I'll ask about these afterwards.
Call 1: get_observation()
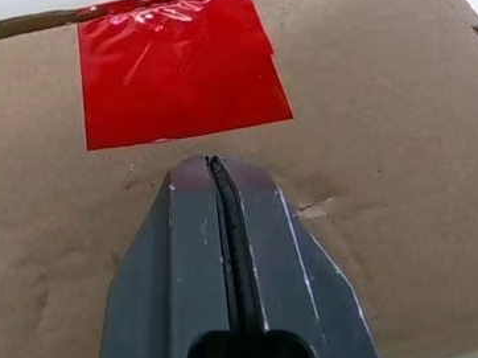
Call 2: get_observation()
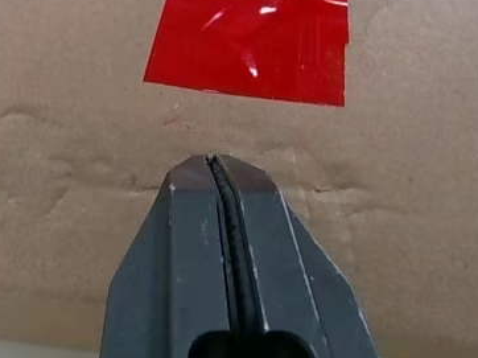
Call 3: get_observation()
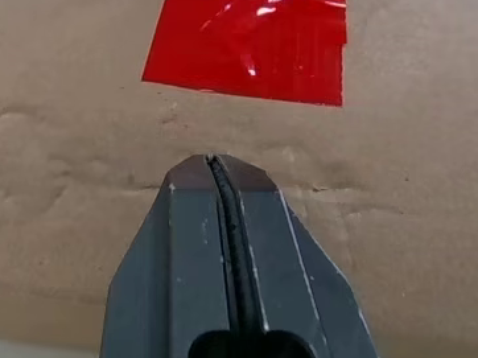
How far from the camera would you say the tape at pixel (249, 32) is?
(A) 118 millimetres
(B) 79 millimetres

A

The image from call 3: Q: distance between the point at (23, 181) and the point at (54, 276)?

21 millimetres

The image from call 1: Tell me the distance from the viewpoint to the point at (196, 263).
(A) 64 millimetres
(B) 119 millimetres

A

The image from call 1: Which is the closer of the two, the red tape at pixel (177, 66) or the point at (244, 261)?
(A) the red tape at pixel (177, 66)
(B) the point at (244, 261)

B

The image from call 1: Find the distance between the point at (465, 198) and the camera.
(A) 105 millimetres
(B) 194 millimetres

A

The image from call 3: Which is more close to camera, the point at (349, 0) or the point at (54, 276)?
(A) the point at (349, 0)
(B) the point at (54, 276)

B

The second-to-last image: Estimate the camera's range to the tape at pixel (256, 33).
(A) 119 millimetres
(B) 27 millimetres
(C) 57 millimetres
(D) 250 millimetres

A

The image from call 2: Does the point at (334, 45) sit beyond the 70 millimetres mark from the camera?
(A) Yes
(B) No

A

